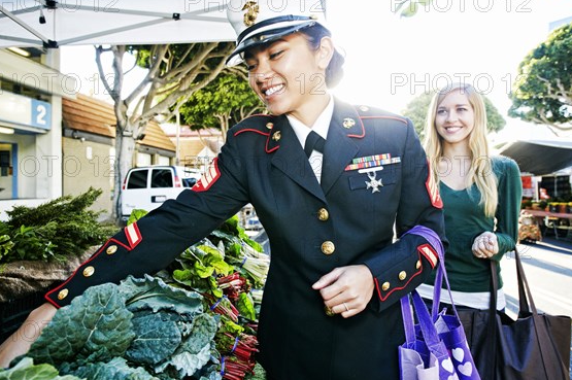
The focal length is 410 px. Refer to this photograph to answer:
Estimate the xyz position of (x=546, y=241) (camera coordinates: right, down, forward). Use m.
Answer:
(8.55, 1.69, 13.30)

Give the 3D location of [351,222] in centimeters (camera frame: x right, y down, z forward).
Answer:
(21, 10, 128)

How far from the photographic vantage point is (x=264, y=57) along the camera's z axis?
1349mm

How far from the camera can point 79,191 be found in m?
15.4

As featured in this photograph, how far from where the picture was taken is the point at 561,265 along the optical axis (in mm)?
8710

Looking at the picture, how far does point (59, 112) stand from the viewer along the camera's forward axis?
43.3ft

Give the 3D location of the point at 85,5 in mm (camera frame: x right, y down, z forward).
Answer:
(-2504, -2299, 5075)

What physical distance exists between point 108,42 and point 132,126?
715 centimetres

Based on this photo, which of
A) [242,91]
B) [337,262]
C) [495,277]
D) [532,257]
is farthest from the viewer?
[242,91]

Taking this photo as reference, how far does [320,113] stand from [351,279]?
2.02 ft

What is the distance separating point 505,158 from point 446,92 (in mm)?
525

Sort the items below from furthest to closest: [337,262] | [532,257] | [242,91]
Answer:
[242,91]
[532,257]
[337,262]

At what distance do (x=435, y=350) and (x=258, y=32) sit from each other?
1.14 meters

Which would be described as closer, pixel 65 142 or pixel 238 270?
pixel 238 270

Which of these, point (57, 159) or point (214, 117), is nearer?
point (57, 159)

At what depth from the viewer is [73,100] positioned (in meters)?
15.7

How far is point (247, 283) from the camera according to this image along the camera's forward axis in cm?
250

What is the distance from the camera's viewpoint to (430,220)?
52.8 inches

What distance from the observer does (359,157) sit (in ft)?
4.37

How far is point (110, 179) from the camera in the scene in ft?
64.6

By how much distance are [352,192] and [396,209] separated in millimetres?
163

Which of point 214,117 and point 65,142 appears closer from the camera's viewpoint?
point 65,142

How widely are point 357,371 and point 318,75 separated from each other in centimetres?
98
